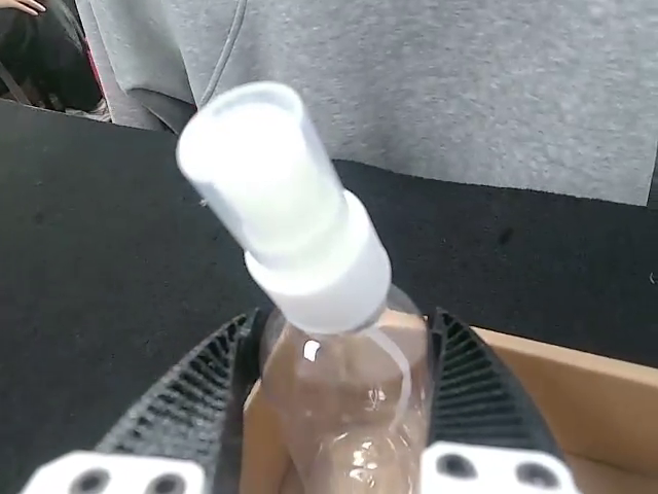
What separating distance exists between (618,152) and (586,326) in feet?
0.29

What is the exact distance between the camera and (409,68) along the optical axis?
233 mm

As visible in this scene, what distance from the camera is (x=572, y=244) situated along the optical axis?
0.741ft

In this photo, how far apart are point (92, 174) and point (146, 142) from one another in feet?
0.15

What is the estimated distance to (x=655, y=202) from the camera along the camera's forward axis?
0.23 meters

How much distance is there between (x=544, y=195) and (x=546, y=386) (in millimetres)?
132

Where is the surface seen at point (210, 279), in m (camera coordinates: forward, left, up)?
(0.250, 0.061, -0.021)

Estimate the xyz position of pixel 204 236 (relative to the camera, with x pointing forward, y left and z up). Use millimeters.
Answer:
(273, 70, 3)

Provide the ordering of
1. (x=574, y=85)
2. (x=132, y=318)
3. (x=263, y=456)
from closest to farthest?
(x=263, y=456)
(x=574, y=85)
(x=132, y=318)

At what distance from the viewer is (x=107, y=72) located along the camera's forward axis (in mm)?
317

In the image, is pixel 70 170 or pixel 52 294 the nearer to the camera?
pixel 52 294

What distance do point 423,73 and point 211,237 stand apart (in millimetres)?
146

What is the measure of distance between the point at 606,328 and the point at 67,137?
0.39m

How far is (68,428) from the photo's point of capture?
205 millimetres

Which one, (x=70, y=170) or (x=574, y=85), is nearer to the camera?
(x=574, y=85)

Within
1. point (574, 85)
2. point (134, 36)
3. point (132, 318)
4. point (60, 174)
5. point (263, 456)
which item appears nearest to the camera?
point (263, 456)

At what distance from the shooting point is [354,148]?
0.29 metres

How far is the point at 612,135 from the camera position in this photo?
219 mm

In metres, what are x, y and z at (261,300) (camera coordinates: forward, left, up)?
(0.234, 0.031, -0.030)

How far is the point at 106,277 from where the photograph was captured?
0.26 m

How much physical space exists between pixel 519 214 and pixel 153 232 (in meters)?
0.21

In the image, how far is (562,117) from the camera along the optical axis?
0.22m

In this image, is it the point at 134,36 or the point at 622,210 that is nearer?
the point at 622,210
